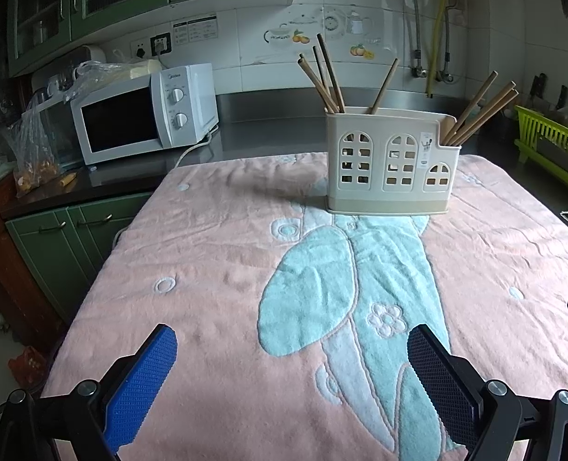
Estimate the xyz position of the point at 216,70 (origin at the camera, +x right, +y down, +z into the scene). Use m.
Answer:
(-0.267, -0.632, 0.985)

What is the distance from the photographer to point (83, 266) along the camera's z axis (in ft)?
2.622

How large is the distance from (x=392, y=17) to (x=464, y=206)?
3.118 feet

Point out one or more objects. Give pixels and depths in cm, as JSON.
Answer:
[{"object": "cream utensil holder", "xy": [392, 164], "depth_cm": 35.7}, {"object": "white microwave", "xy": [141, 115], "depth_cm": 73.0}, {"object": "pink towel", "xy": [206, 262], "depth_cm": 33.1}]

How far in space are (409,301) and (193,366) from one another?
0.695ft

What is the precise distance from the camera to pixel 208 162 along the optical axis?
2.174ft

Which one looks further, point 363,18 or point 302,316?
point 363,18

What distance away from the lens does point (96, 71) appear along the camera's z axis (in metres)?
0.658

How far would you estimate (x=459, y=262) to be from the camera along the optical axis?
0.984ft

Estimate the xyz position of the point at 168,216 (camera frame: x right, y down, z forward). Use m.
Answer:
(-0.183, -0.024, 0.431)

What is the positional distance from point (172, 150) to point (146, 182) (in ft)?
0.617

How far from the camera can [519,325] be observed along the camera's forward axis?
211 millimetres

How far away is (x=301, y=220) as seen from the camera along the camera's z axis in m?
0.396

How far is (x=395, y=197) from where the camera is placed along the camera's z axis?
0.382 metres

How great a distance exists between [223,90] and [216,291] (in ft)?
3.223

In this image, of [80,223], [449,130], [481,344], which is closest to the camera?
[481,344]

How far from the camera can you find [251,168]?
0.575 m

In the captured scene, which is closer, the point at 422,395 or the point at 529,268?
the point at 422,395
